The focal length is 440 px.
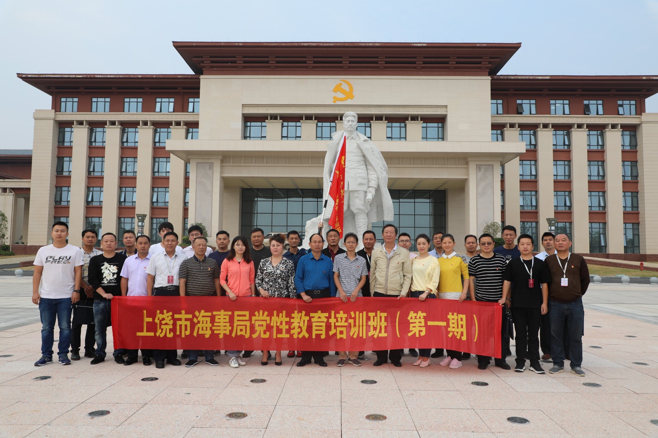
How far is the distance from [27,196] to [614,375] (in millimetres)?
47456

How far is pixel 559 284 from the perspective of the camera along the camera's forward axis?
5.47 metres

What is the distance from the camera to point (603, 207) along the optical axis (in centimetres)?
3394

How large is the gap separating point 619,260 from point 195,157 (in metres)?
30.0

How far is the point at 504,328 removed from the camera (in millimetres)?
5562

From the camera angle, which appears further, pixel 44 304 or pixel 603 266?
pixel 603 266

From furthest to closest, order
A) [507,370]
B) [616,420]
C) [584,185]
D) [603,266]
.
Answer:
[584,185] → [603,266] → [507,370] → [616,420]

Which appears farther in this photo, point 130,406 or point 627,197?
point 627,197

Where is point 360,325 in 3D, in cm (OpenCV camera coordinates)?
(41, 136, 563)

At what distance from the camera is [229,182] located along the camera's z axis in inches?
1244

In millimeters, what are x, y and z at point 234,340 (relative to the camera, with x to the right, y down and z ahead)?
(-1214, 1563, 5664)

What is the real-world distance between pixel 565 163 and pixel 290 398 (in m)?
35.9

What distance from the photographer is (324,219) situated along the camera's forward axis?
921 cm

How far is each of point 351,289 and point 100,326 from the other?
3272 millimetres

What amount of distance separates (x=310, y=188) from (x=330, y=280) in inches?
1101

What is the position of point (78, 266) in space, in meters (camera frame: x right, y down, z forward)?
(-3.22, 0.61, 5.68)

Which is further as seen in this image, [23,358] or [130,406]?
[23,358]

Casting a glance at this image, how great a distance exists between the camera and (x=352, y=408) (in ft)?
13.0

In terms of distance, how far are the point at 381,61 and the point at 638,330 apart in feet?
85.2

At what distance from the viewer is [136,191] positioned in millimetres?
34562

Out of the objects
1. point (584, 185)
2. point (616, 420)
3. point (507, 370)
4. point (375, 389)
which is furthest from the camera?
point (584, 185)

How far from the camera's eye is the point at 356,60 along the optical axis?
101 ft

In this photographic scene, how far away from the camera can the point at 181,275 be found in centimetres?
571
